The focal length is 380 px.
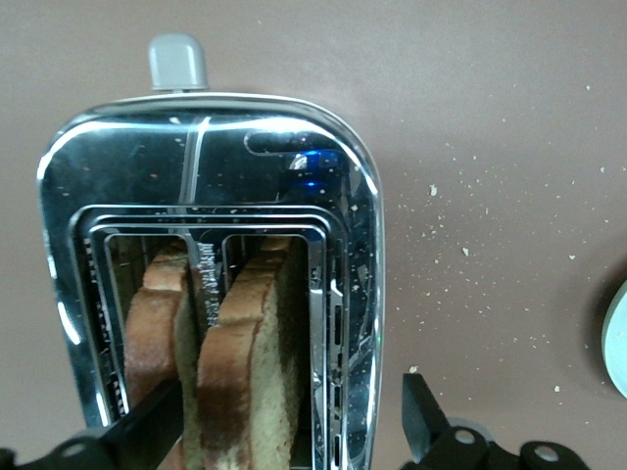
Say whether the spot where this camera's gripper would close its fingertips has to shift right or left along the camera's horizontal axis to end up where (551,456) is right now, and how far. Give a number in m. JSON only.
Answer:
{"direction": "right", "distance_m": 0.068}

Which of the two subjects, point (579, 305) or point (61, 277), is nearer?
point (61, 277)

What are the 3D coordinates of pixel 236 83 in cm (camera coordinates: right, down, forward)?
(-6.6, -12.8, 31.1)

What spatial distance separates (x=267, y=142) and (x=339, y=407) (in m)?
0.129

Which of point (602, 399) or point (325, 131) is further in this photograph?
point (602, 399)

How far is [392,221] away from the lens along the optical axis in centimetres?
34.2

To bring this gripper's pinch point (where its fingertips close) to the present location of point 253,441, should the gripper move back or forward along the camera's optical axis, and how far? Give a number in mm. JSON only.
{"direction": "back", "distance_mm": 26}

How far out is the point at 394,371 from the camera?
0.391m

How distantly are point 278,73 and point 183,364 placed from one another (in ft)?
0.798

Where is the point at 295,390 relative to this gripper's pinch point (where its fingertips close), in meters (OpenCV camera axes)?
(-0.002, 0.023, 0.048)

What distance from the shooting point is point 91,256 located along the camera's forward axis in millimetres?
166

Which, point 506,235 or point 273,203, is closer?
point 273,203

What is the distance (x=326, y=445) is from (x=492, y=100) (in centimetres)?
28.4

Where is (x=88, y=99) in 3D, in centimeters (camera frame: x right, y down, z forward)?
(-19.3, -11.9, 31.9)

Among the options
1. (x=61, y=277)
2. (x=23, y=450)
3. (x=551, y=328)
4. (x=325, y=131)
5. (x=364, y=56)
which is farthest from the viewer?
(x=23, y=450)

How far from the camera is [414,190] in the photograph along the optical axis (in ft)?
1.092

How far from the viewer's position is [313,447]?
194mm

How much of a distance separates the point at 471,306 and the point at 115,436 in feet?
1.086

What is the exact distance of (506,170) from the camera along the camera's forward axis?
0.325m

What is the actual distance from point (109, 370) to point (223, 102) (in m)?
0.139

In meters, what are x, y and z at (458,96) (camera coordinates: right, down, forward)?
(0.115, -0.117, 0.308)

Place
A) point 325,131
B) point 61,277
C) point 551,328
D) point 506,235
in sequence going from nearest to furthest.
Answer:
point 325,131 < point 61,277 < point 506,235 < point 551,328

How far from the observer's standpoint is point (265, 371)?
158 mm

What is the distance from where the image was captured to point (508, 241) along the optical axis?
0.344 metres

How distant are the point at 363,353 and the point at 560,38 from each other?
0.962 ft

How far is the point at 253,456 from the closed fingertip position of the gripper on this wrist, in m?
0.034

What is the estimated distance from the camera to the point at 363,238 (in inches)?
6.17
